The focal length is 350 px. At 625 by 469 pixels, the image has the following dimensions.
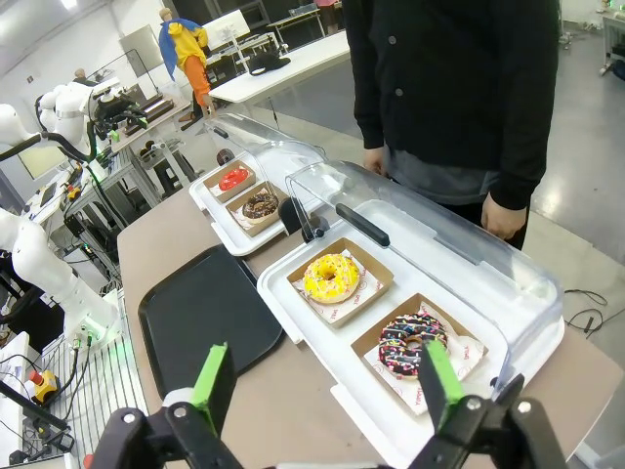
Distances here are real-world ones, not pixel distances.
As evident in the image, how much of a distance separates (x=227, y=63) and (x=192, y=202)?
11.330ft

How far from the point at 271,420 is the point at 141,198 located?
100.57 inches

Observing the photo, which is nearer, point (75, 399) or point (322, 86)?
point (75, 399)

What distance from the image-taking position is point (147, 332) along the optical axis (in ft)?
2.209

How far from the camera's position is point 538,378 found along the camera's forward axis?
0.363 m

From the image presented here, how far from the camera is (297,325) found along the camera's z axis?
0.556m

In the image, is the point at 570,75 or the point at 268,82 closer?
the point at 268,82

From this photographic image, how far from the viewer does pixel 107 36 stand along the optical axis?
4082 mm

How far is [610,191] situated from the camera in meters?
1.441

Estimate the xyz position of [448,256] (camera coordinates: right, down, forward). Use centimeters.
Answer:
(14.5, 1.6, 35.9)

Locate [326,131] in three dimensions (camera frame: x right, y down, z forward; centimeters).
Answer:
(12.0, -98.5, 304.4)

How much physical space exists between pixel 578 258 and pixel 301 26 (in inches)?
175.06

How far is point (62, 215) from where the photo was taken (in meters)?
2.041

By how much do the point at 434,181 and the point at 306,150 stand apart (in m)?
0.271

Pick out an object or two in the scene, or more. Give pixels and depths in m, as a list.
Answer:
- tray [210,317]: 0.646 m

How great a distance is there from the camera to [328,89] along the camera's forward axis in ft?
12.559

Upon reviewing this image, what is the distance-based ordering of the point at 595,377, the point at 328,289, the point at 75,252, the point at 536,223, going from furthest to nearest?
the point at 75,252 → the point at 536,223 → the point at 328,289 → the point at 595,377

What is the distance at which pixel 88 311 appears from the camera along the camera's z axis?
34.38 inches
